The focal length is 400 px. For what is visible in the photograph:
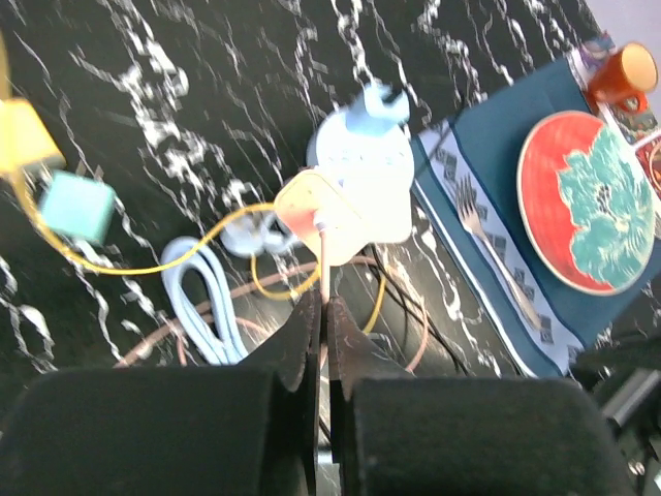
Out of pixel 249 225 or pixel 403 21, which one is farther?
pixel 403 21

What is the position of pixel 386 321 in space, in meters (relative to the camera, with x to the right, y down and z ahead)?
(0.053, 0.068, 0.389)

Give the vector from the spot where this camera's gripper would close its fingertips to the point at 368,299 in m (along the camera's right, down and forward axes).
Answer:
(0.037, 0.026, 0.237)

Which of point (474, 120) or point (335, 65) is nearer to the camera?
point (335, 65)

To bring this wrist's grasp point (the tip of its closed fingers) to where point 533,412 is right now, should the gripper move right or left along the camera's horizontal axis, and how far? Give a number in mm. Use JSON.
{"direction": "right", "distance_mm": 18}

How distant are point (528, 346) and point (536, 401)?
0.460 meters

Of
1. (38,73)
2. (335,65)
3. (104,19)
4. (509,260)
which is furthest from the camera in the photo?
(509,260)

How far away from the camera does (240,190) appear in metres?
0.360

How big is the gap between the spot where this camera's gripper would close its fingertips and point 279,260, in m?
0.218

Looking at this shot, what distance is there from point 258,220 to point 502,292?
27.6cm

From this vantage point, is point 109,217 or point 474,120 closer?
point 109,217

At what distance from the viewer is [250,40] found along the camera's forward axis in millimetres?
385

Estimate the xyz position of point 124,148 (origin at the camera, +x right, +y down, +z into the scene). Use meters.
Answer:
(-0.173, -0.086, 0.332)

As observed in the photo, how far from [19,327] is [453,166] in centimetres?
41.8

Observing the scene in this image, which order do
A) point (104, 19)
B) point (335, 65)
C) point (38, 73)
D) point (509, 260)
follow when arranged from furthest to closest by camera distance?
1. point (509, 260)
2. point (335, 65)
3. point (104, 19)
4. point (38, 73)

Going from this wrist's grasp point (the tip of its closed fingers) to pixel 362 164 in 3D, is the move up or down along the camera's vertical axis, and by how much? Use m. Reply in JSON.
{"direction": "up", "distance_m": 0.099}

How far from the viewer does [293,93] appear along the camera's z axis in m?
0.392

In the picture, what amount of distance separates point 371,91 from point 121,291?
0.261 meters

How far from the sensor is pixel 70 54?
329 mm

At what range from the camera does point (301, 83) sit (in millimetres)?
397

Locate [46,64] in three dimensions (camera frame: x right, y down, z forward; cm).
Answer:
(-23.0, -15.1, 32.2)

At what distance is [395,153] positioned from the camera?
1.268 ft

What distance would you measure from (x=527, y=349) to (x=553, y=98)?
31.8 cm

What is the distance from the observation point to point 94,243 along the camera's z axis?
31.4 cm

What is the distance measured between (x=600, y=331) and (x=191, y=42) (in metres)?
0.538

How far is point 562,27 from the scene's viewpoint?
54.2cm

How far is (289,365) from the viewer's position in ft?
0.268
